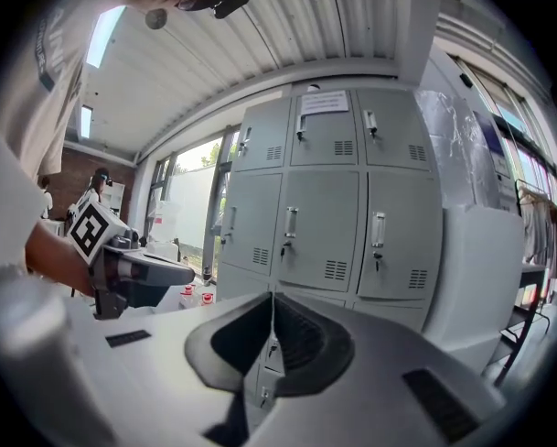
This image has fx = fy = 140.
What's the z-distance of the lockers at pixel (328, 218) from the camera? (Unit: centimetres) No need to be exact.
Around 46 centimetres.
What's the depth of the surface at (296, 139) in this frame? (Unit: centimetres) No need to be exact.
Maybe 54 centimetres.
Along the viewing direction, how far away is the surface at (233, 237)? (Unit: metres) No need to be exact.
0.61 metres or so.
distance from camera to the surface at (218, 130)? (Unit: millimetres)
I'd say 1889 millimetres.
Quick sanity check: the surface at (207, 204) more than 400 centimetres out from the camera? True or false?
False.
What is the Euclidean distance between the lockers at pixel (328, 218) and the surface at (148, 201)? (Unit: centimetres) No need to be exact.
Around 419 centimetres, point to point.
